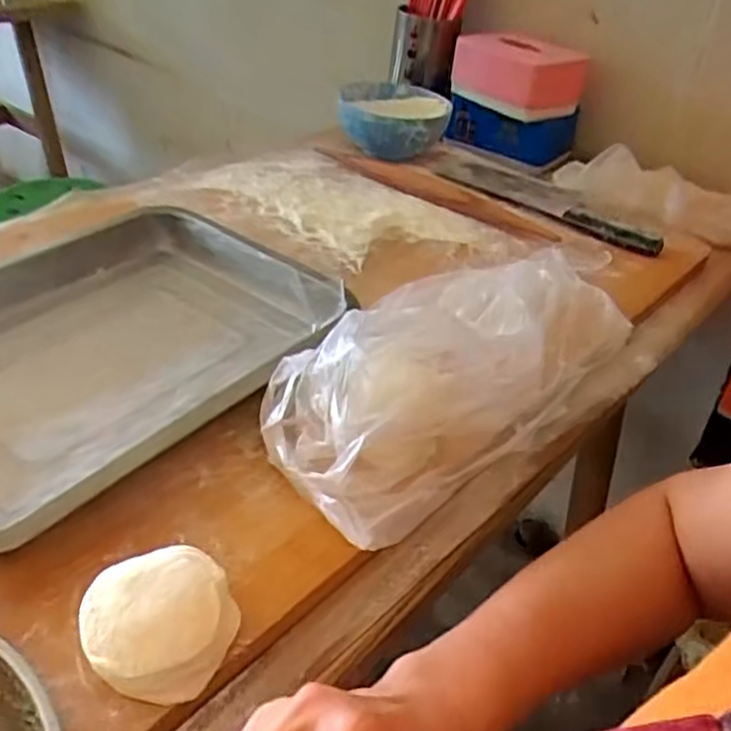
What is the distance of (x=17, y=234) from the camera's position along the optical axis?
0.679 m

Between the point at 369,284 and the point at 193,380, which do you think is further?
the point at 369,284

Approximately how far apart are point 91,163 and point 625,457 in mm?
1533

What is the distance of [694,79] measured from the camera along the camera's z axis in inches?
33.29

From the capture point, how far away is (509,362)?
1.649 ft

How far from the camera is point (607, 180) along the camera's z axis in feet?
2.641

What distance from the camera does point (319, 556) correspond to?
16.16 inches

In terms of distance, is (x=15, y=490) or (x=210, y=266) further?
(x=210, y=266)

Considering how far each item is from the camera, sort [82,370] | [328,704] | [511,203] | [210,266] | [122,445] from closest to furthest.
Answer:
[328,704] < [122,445] < [82,370] < [210,266] < [511,203]

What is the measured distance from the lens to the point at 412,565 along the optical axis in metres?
0.440

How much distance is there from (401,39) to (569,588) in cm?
84.2

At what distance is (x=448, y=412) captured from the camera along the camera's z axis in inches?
18.44

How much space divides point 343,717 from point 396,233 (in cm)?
55.8

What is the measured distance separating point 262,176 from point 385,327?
43.9 cm

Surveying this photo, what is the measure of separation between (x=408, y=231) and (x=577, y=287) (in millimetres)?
202

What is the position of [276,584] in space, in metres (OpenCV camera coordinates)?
(-0.050, 0.123, 0.398)

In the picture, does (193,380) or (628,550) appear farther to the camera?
(193,380)

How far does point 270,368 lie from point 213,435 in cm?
6.0

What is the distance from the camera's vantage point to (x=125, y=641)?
12.66 inches

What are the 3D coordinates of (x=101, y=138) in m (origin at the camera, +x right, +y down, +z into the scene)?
(-0.676, -0.581, 1.819)

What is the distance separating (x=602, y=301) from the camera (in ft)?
1.972

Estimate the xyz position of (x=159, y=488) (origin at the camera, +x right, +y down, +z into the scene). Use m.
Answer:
(-0.128, 0.076, 0.440)

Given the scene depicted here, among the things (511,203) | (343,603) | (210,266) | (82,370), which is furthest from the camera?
(511,203)
